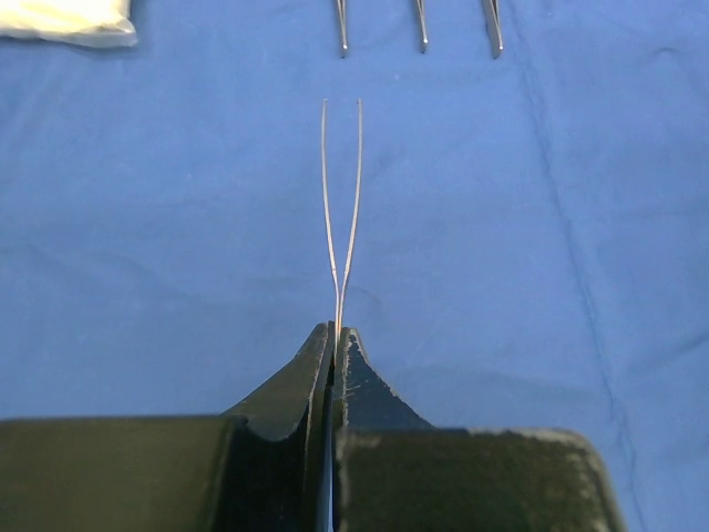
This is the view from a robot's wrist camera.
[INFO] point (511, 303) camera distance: 23 centimetres
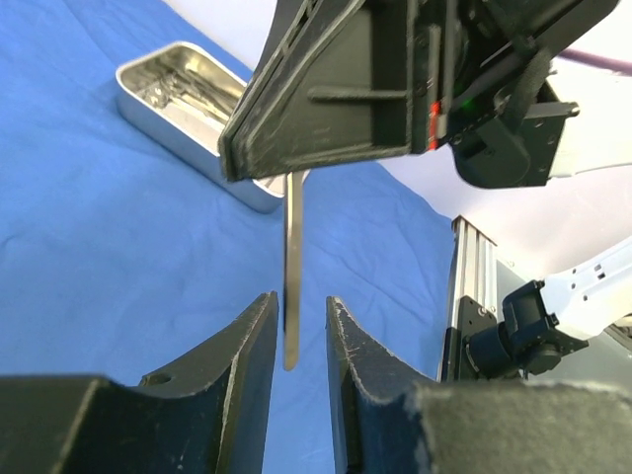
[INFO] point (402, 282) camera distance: 54 centimetres
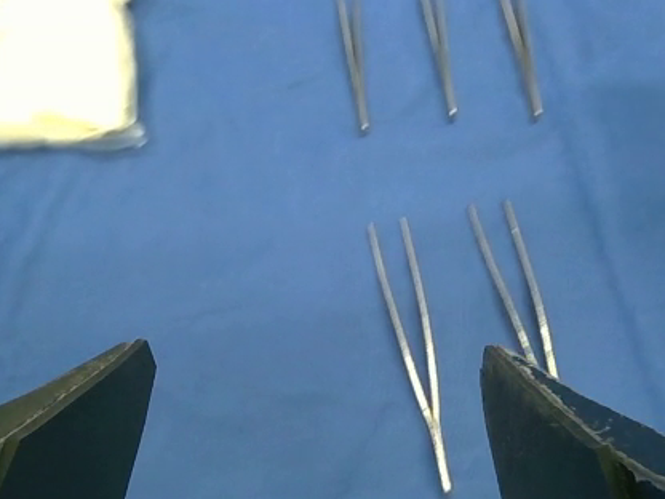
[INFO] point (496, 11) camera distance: 38 centimetres
